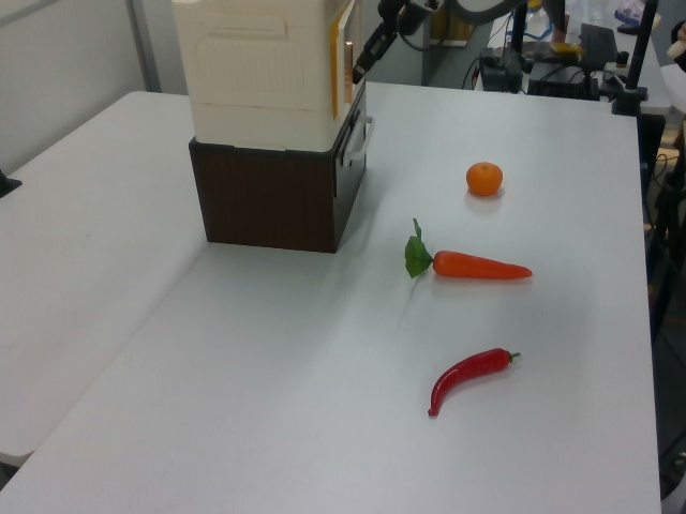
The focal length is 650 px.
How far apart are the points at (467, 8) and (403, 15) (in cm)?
16.1
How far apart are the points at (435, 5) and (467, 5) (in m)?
0.13
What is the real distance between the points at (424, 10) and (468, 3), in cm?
17.2
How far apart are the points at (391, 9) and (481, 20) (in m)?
0.18
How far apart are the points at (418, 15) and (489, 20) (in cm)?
16.1
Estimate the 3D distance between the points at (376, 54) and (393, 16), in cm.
6.2
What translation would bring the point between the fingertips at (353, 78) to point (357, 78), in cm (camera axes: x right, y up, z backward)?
0.7, -0.4, 1.6
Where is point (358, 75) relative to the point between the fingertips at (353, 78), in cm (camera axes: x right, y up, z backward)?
0.9, 0.0, 2.0
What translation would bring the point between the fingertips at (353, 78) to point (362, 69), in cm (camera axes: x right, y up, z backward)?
1.6, 0.8, 3.0
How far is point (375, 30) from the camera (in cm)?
105.9
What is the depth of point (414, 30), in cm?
104.3
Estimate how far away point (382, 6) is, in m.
1.03
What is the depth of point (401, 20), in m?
1.02
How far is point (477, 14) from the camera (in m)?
0.88
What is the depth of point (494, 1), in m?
0.86
